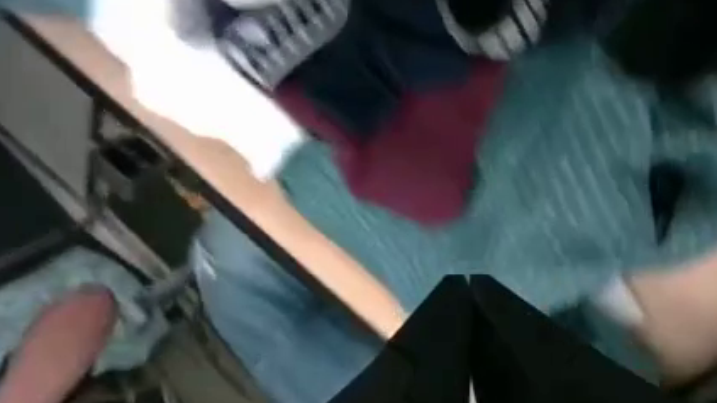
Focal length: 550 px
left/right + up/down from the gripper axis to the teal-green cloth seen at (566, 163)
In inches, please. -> right 2.7 inches / down 1.1 inches
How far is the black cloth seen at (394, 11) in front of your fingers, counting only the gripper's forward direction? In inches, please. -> roughly 7.0 inches
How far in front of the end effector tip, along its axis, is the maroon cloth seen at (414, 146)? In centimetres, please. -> roughly 20.7 centimetres
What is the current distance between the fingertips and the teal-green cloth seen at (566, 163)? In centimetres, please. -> roughly 22.1 centimetres
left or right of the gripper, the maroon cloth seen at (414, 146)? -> left
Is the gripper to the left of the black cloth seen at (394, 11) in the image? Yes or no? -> no
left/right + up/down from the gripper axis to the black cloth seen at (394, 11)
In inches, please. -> left 1.0 inches / up 2.1 inches
